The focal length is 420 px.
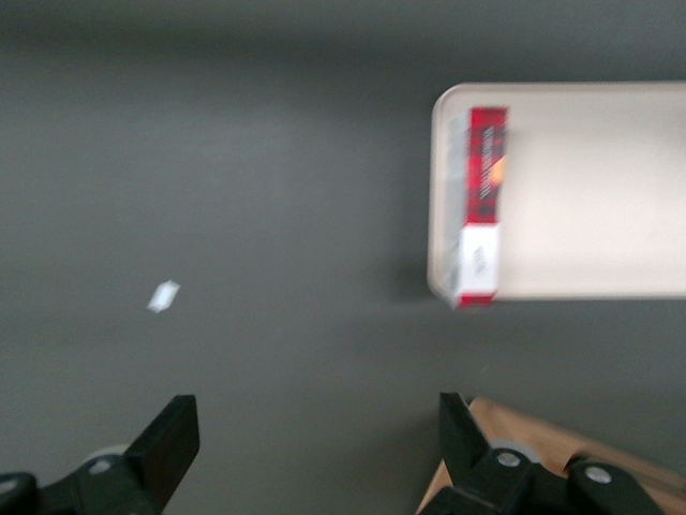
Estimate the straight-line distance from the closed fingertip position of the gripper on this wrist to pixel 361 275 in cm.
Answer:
39.5

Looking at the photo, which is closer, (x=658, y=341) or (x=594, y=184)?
(x=594, y=184)

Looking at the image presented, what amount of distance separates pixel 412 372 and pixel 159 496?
1.619ft

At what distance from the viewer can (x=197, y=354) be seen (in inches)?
22.71

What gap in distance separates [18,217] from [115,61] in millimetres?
239

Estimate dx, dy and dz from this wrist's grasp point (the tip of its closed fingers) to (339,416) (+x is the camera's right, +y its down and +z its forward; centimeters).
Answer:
(0.2, 16.8, 43.2)

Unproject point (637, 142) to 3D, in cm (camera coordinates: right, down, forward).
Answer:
(36.7, -15.3, 52.1)

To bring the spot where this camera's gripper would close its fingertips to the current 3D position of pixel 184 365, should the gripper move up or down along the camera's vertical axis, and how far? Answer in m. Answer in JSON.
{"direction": "down", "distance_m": 0.091}

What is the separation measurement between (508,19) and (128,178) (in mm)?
511

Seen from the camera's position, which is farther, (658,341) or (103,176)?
(658,341)

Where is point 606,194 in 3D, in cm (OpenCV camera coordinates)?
(33.5, -8.8, 53.3)

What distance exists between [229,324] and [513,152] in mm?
436

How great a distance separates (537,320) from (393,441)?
10.50 inches

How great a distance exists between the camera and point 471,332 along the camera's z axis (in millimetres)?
571

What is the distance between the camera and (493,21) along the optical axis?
49.7 cm

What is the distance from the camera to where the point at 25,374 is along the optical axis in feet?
1.913

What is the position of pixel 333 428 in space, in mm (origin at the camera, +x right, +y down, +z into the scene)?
(-18, 239, 599)

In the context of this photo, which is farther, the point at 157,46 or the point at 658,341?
the point at 658,341

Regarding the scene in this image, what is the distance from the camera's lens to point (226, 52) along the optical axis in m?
0.504

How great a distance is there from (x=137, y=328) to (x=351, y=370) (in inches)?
11.82

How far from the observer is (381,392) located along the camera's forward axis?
58.8 centimetres

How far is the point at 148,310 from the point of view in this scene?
56.5 cm

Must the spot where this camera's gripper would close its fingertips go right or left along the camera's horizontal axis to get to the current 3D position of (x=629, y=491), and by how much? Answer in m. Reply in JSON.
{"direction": "right", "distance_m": 0.074}

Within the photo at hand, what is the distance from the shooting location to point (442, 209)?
21.21 inches

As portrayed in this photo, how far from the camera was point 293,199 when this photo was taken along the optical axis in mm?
537
